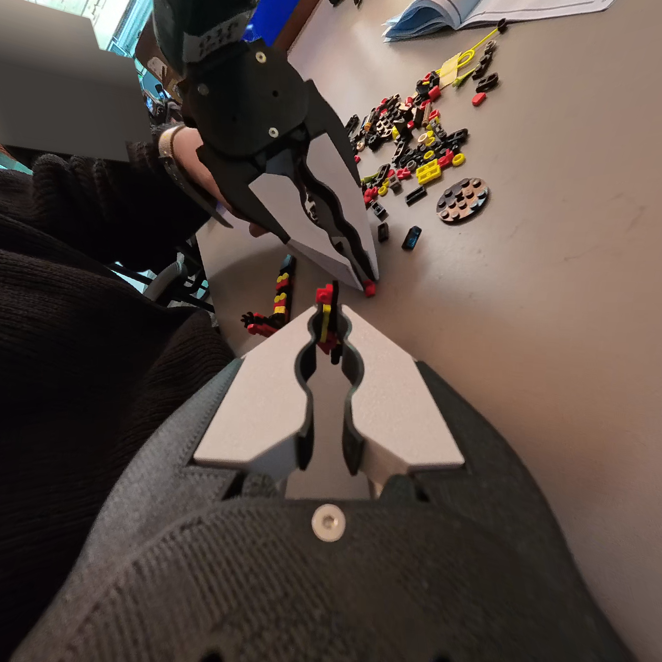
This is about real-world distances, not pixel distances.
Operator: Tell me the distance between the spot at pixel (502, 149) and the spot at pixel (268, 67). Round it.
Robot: approx. 15 cm
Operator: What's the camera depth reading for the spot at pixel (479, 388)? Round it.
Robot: approx. 14 cm
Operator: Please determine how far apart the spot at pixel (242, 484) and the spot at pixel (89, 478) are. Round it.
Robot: approx. 21 cm
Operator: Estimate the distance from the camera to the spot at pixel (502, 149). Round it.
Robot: approx. 18 cm
